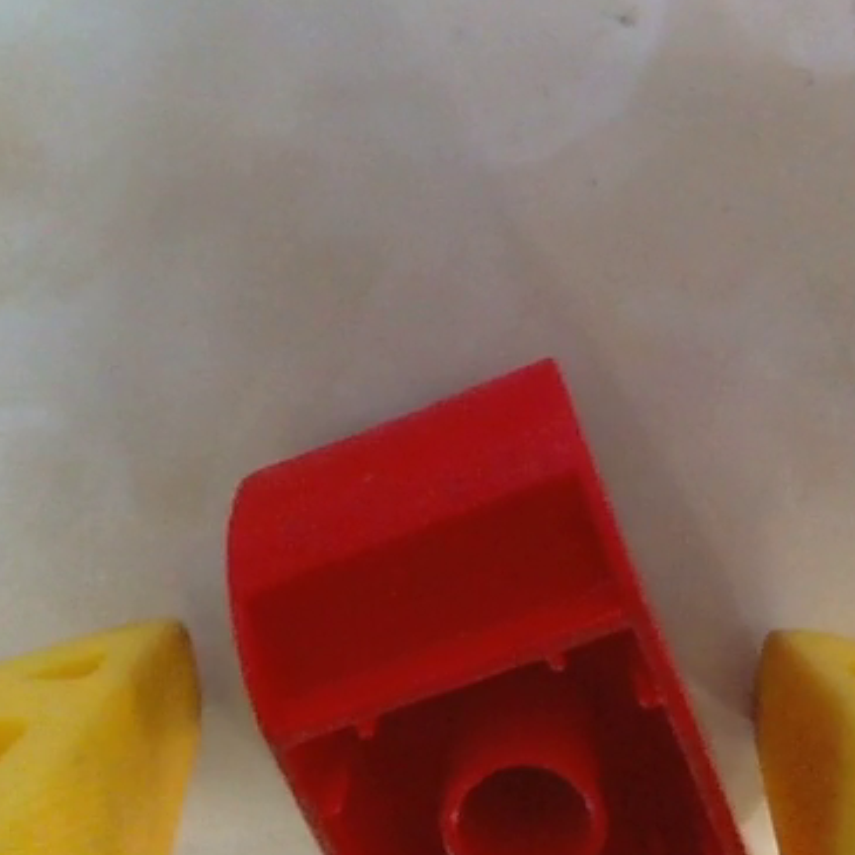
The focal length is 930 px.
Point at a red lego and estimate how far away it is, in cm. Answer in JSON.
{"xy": [464, 685], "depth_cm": 7.1}
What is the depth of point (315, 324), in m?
0.089
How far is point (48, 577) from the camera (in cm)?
9.6
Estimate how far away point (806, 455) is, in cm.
8.9
